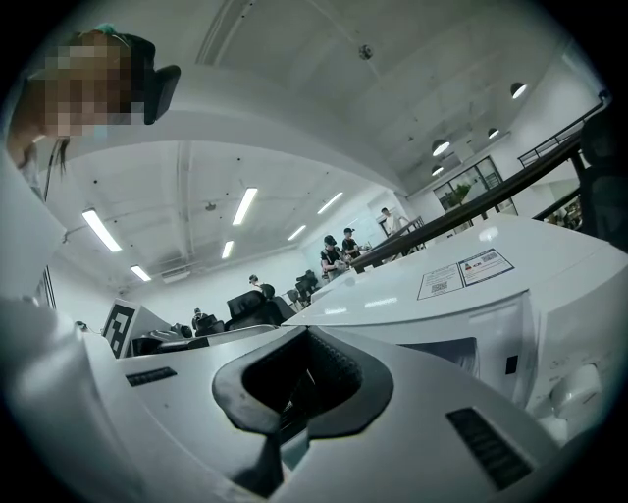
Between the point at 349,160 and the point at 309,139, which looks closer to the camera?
the point at 309,139

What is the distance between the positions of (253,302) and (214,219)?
3322mm

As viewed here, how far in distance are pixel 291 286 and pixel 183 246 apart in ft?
11.601

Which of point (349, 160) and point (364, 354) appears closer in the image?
point (364, 354)

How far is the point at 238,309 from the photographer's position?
40.37 inches

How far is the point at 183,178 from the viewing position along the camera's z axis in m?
1.988

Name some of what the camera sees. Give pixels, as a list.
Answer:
- microwave (471, 295)

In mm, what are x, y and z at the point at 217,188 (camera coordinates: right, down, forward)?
(-1994, -1331, 2698)

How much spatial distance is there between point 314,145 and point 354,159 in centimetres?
83.4

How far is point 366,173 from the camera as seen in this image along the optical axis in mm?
2384

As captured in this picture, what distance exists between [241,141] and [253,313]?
135.1 cm

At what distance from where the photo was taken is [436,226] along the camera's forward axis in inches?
22.18

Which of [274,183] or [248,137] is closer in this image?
[248,137]

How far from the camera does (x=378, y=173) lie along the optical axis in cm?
255.9

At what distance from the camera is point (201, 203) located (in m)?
2.742

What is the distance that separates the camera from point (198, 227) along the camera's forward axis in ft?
10.829

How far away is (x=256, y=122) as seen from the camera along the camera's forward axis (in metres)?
0.850

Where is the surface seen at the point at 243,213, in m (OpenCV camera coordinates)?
(-1.490, -0.820, 3.053)
